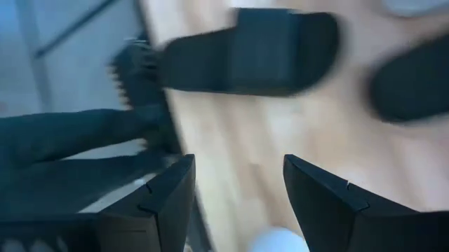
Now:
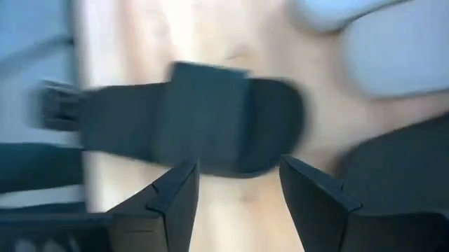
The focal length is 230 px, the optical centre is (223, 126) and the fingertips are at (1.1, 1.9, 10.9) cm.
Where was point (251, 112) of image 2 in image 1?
[299, 41]
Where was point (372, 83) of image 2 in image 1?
[397, 5]
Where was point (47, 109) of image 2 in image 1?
[134, 62]
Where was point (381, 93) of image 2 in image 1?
[404, 13]
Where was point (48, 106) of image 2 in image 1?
[136, 60]
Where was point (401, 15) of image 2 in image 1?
out of view
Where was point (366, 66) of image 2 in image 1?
out of view
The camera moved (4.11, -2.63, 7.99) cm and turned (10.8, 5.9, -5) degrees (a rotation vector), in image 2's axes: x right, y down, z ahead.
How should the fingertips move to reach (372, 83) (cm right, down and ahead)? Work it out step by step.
In image 1: (397, 5)
Lens distortion: small, but the point shifts too little to triangulate reliably
Depth by eye ≈ 18.5 cm
Right of the camera ≈ 12.2 cm
Down from the camera ≈ -3.5 cm
From the fingertips = (right, down, depth) - fingertips = (12.2, -3.5, 18.5) - (1.1, 1.9, 10.9) = (11.1, -5.4, 7.6) cm
Between the fingers? no
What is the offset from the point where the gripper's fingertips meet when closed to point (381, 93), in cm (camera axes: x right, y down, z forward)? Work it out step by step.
In image 1: (404, 13)
Lens distortion: small, but the point shifts too little to triangulate reliably
Depth by eye ≈ 18.3 cm
Right of the camera = (x - centre x) · depth / focal length = (381 - 223) · 18.3 / 230 = 12.6 cm
Down from the camera = (y - centre y) · depth / focal length = (93 - 126) · 18.3 / 230 = -2.6 cm
From the fingertips = (right, down, depth) - fingertips = (12.6, -2.6, 18.3) - (1.1, 1.9, 10.9) = (11.5, -4.5, 7.4) cm
Between the fingers? no
